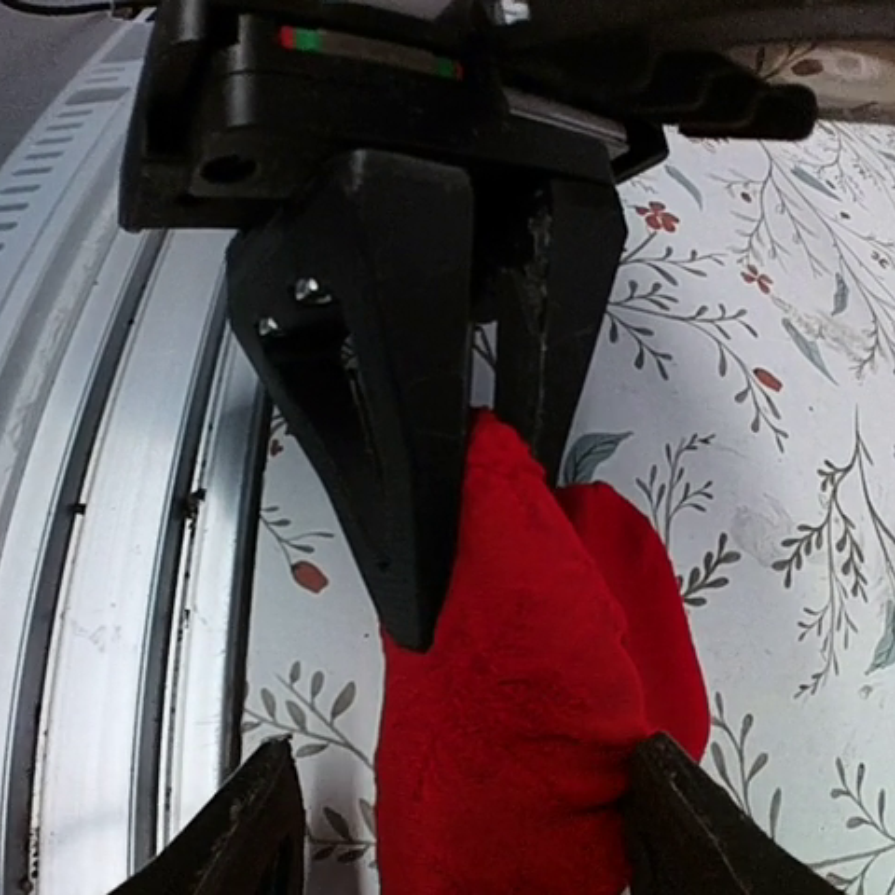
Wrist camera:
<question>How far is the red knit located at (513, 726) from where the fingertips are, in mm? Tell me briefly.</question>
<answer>The distance separating the red knit located at (513, 726) from the fingertips is 15 mm.</answer>
